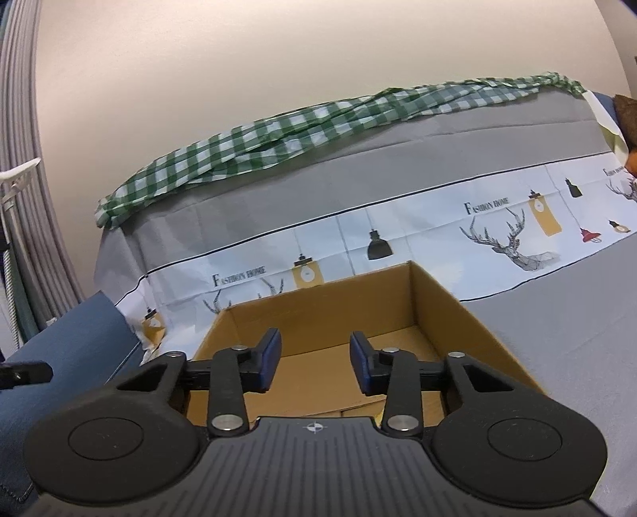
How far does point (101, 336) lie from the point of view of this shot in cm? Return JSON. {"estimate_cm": 48.2}
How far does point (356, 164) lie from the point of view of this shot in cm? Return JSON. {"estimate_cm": 65.1}
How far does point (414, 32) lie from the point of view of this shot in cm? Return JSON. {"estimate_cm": 68.8}
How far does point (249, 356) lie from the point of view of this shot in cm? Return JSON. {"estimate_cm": 10.2}
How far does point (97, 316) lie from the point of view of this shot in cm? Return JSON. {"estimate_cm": 51.0}
